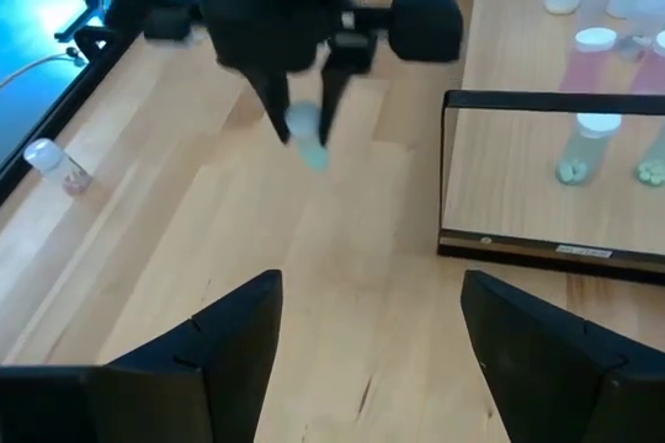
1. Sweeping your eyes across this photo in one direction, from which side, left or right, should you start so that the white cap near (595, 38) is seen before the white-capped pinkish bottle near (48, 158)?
Right
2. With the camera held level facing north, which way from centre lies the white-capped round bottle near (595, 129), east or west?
East
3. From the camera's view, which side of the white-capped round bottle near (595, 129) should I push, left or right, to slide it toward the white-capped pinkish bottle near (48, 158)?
Right
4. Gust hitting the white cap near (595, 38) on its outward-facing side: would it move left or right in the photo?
Left
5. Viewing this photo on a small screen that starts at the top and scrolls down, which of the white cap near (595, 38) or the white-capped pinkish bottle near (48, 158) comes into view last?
The white-capped pinkish bottle
